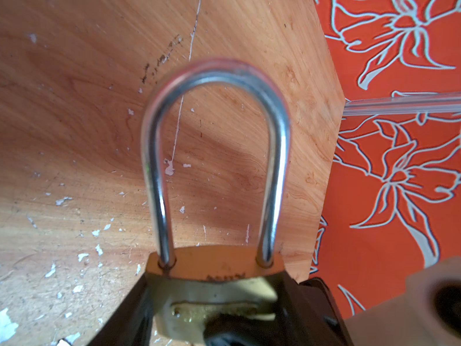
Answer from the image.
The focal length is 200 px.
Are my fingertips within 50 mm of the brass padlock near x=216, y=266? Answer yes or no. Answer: Yes.
